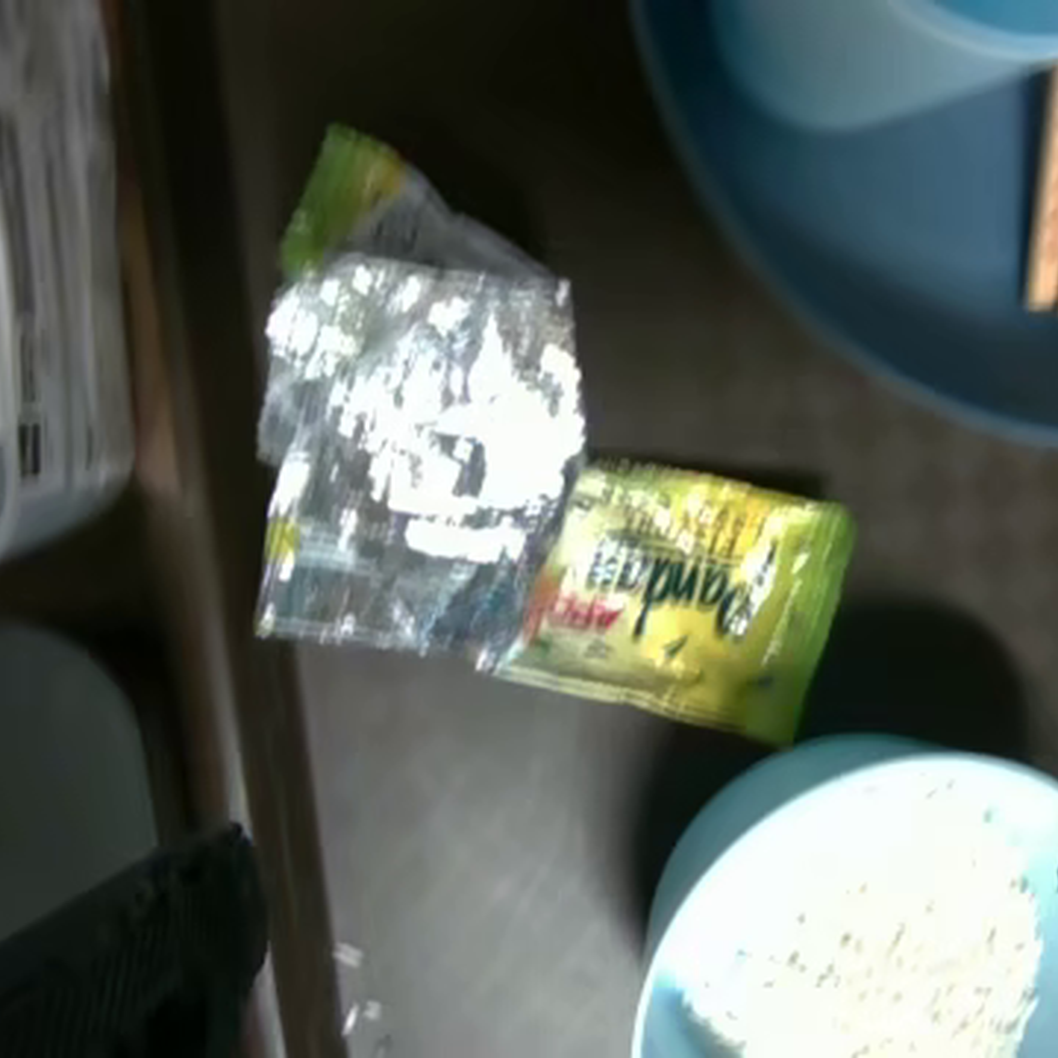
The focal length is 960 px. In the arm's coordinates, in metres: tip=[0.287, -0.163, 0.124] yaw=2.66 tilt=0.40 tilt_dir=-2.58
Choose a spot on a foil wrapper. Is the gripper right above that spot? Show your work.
Foil wrapper: pixel (421, 421)
Going straight down, the gripper lands at: (543, 624)
Gap right in the picture ≈ -0.025 m
Gap up in the picture ≈ 0.044 m
Picture right, in the arm's axes = (cos(yaw), sin(yaw)) = (cos(2.66), sin(2.66)) = (-0.886, 0.463)
Picture up, in the arm's axes = (-sin(yaw), cos(yaw)) = (-0.463, -0.886)
Move = gap right * picture right + gap up * picture up = -0.025 * (-0.886, 0.463) + 0.044 * (-0.463, -0.886) = (0.002, -0.051) m
Goal = tip + move = (0.287, -0.163) + (0.002, -0.051) = (0.289, -0.214) m
Distance to move = sqrt(0.002^2 + (-0.051)^2) = 0.051 m
Lined up (within 0.02 m)? 0.051 >= 0.02, so no
